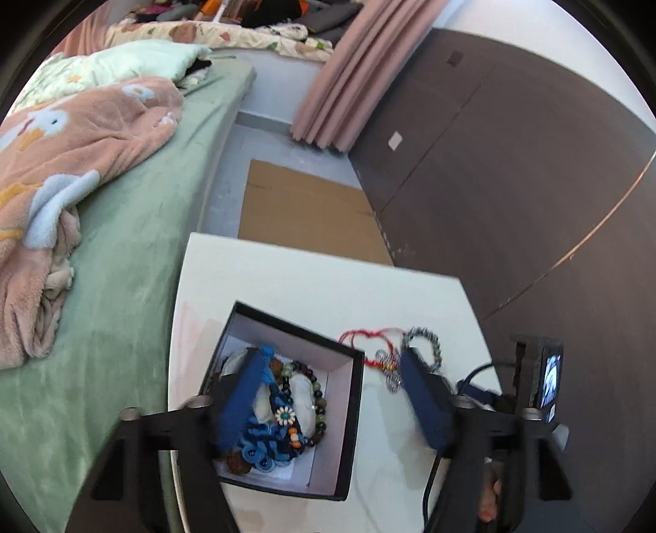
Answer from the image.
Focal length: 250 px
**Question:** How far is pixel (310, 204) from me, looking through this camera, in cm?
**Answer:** 112.0 centimetres

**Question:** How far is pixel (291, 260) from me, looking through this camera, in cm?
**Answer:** 28.4 centimetres

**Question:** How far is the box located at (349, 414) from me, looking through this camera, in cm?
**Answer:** 16.4 centimetres

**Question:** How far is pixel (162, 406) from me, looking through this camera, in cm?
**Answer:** 15.3 centimetres

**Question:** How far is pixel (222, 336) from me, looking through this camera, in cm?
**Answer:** 14.6 centimetres

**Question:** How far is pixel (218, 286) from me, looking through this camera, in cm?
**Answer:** 22.5 centimetres

